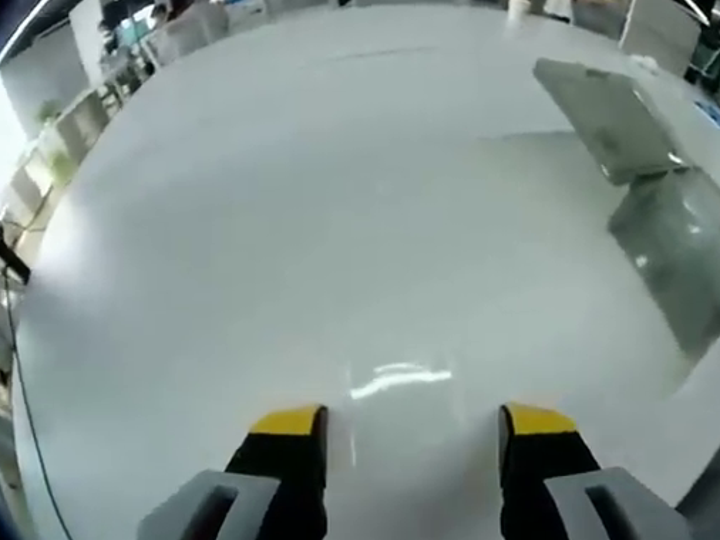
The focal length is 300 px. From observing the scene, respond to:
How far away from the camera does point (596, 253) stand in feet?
0.493

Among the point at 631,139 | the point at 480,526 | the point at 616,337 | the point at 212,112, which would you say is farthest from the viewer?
the point at 212,112

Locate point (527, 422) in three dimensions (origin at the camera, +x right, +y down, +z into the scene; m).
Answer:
(0.052, 0.049, 0.077)

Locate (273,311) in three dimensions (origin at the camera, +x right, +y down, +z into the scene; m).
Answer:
(-0.047, 0.022, 0.158)

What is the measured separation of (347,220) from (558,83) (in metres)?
0.191

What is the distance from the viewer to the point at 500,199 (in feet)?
0.598

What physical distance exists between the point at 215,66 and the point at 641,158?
0.709 m

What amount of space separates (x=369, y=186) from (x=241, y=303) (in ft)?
0.363

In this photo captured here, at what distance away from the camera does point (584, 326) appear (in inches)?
5.06

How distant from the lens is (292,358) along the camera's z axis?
14.3cm

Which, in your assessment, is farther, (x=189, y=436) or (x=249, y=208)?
(x=249, y=208)

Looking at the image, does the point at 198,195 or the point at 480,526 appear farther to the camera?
the point at 198,195

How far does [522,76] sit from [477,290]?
13.81 inches

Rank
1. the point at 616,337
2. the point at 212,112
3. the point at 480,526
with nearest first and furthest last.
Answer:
1. the point at 480,526
2. the point at 616,337
3. the point at 212,112

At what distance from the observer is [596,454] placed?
0.301ft

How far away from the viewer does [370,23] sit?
513 millimetres

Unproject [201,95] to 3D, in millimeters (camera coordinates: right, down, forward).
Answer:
(-261, -270, 373)

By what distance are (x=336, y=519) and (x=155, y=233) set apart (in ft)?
0.772

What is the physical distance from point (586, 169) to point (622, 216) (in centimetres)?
7.5

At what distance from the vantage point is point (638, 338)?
11.7 cm

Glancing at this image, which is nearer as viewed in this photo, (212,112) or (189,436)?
(189,436)

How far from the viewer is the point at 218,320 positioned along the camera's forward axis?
0.159 m

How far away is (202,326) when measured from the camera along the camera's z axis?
6.24 inches
